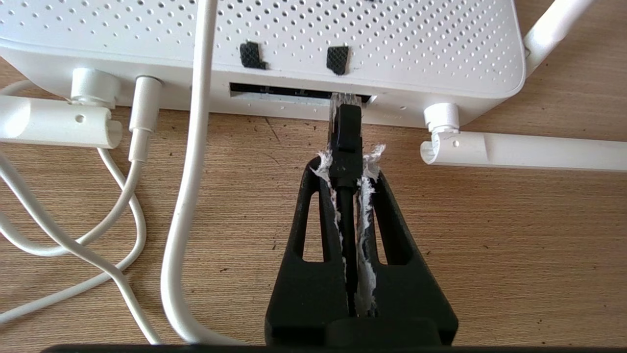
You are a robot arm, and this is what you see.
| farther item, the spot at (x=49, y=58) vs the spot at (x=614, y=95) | the spot at (x=614, y=95) |
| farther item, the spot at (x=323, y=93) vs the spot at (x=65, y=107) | the spot at (x=323, y=93) |
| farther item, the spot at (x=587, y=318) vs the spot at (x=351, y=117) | the spot at (x=587, y=318) |
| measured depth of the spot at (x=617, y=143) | 15 cm |
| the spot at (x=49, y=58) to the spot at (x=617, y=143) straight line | 23 cm |
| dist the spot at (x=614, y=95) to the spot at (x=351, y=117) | 18 cm |
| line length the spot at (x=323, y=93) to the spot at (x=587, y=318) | 16 cm |
